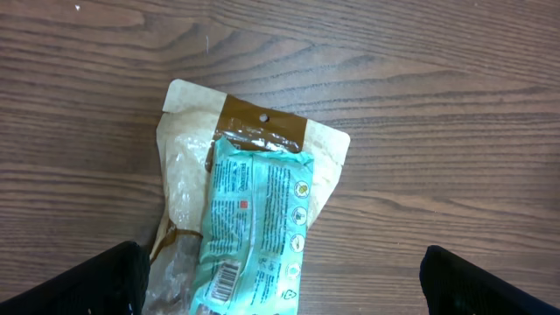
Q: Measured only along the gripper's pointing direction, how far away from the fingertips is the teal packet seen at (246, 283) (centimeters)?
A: In the gripper's forward direction, the gap from the tips to the teal packet measures 6.8 cm.
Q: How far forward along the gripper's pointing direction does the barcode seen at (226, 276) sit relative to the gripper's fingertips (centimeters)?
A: The remaining forward travel before the fingers are even with the barcode seen at (226, 276) is 7.0 cm.
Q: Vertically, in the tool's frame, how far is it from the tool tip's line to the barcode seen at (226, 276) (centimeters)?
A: On the wrist cam picture, the barcode seen at (226, 276) is away from where the fingers aim, vertically, by 8.8 cm down.
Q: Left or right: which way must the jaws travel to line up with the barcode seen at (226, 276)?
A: To center on the barcode seen at (226, 276), the arm must translate left.
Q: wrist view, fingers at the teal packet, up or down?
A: To point right at the teal packet, the image-frame shift for the gripper is down.
